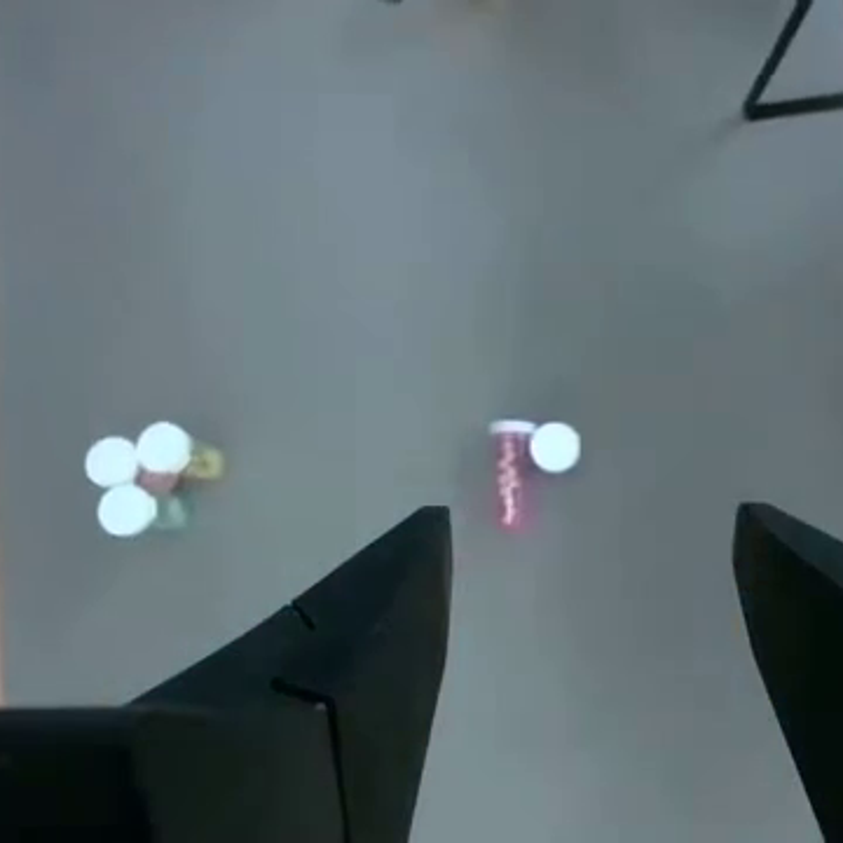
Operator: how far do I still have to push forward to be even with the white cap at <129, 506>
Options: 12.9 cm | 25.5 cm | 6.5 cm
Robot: 25.5 cm
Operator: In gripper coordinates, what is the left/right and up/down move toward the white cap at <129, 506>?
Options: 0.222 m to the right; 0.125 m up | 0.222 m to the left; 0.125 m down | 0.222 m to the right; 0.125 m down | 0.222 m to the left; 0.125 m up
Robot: 0.222 m to the left; 0.125 m down
